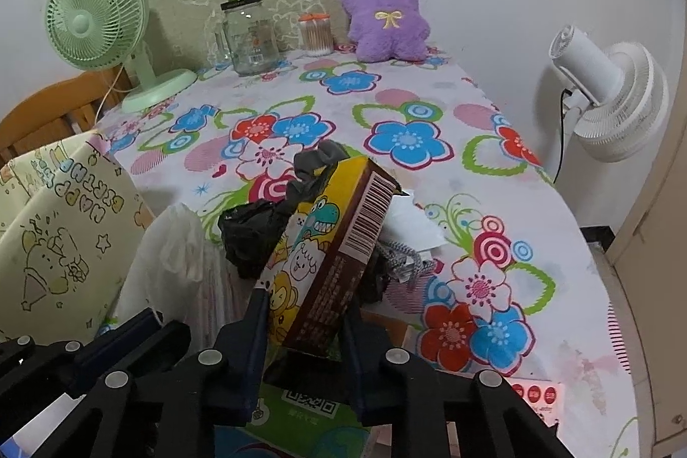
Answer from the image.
Q1. Which edge should a side-to-side scan start from, left or right, if the purple plush is meant to come after the green desk fan? Answer in JSON.
A1. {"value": "left"}

Q2. If a robot misplaced the purple plush onto the green desk fan's location, which direction in the image fixes it, right or left? Answer in JSON.
A2. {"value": "right"}

